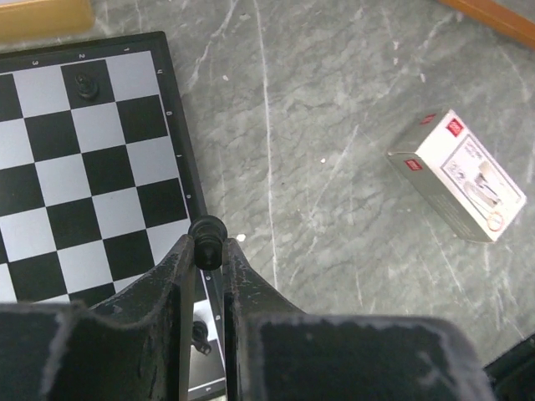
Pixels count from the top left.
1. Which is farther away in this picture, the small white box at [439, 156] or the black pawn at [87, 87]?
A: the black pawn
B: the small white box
B
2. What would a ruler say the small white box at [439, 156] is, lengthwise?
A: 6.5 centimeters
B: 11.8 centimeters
B
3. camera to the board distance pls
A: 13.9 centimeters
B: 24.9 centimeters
B
